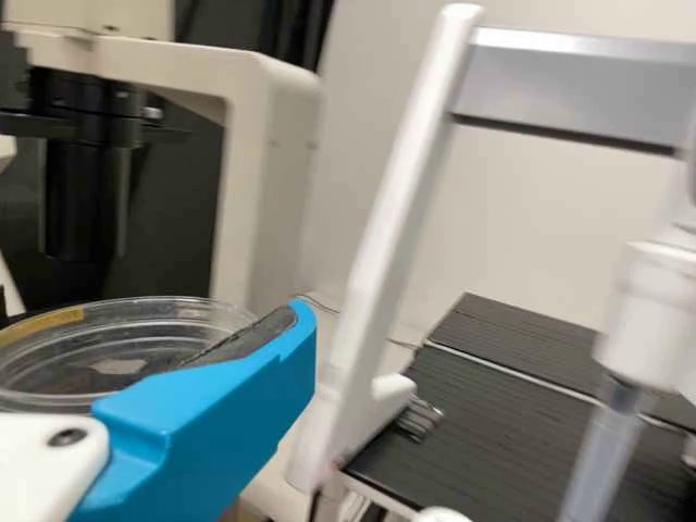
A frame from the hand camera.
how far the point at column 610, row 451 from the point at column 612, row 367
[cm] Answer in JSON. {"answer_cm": 4.2}
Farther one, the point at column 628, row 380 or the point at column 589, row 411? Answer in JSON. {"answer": "point at column 589, row 411"}
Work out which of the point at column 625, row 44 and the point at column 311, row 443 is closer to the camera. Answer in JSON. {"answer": "point at column 625, row 44"}
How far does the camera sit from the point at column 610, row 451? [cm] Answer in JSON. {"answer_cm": 22.8}
